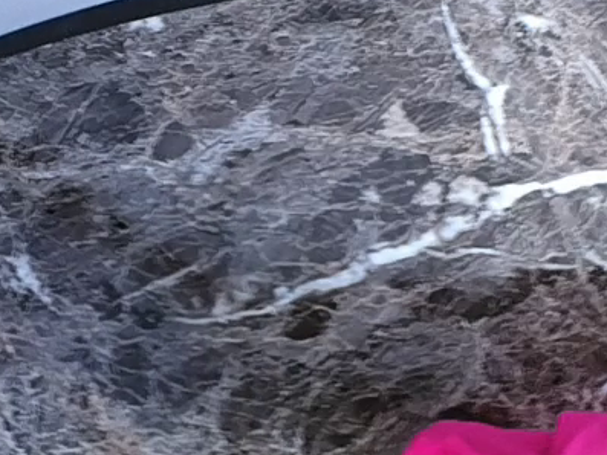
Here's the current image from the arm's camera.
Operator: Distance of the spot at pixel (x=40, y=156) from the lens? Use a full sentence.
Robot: The z-distance from the camera to the spot at pixel (x=40, y=156) is 203 millimetres.
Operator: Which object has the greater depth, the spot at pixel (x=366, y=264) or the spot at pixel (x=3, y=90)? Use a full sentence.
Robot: Depth comparison of the spot at pixel (x=366, y=264) and the spot at pixel (x=3, y=90): the farther is the spot at pixel (x=3, y=90).
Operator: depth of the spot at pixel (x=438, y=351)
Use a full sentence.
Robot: By my estimate, the spot at pixel (x=438, y=351) is 164 millimetres from the camera.
